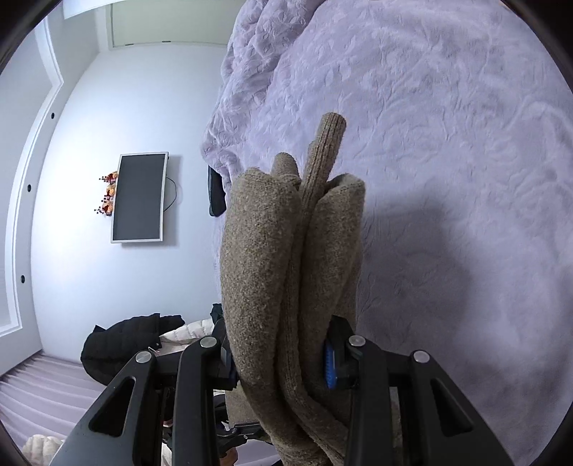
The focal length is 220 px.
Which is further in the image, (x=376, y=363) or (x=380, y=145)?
(x=380, y=145)

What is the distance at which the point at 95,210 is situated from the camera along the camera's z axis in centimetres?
121.0

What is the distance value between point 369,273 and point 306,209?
156 millimetres

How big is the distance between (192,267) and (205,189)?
0.590 meters

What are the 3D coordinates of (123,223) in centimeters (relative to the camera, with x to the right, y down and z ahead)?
(-115.0, -14.9, 128.6)

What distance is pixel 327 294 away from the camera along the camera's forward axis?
80 mm

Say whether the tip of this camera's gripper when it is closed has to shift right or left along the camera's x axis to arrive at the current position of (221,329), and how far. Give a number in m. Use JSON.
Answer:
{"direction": "left", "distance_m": 0.027}

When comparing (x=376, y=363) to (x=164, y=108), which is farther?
(x=164, y=108)

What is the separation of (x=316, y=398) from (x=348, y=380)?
2.4cm

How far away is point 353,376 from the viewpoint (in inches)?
2.50

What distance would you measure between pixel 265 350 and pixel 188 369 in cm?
2.8

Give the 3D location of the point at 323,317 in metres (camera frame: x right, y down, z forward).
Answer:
(0.016, 0.028, 0.080)

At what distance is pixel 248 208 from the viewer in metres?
0.072

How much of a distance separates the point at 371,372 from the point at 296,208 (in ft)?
0.196

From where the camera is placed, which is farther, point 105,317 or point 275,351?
point 105,317

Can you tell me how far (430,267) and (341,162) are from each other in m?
0.162

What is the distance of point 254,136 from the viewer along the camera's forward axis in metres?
0.510

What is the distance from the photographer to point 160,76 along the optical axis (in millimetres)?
1394

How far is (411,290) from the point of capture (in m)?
0.164

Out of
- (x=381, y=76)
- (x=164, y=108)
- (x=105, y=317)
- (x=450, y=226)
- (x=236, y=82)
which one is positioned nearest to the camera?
(x=450, y=226)

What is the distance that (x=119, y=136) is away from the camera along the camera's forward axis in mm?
1276

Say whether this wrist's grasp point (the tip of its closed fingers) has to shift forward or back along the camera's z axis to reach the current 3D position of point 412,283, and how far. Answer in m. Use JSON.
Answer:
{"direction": "forward", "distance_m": 0.035}

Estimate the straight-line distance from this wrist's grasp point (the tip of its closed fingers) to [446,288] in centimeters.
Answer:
12.5

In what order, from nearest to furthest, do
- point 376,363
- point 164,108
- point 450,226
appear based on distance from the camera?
point 376,363 → point 450,226 → point 164,108

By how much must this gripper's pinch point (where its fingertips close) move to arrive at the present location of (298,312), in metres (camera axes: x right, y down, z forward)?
(0.005, -0.010, -0.048)

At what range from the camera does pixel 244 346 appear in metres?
0.069

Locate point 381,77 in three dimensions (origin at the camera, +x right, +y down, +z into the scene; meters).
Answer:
(0.107, -0.181, 0.170)
